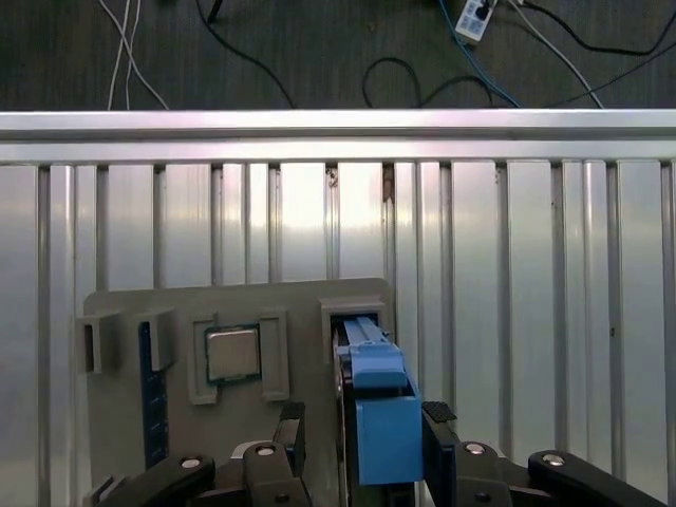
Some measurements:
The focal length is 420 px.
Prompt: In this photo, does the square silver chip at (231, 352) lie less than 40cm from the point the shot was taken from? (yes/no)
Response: Yes

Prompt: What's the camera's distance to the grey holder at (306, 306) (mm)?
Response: 281mm

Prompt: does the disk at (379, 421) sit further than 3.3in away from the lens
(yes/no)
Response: Yes

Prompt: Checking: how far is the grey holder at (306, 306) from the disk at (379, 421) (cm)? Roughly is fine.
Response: 15cm

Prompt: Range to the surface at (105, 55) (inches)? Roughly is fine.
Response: 45in

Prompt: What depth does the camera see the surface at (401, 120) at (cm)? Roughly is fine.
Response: 29cm

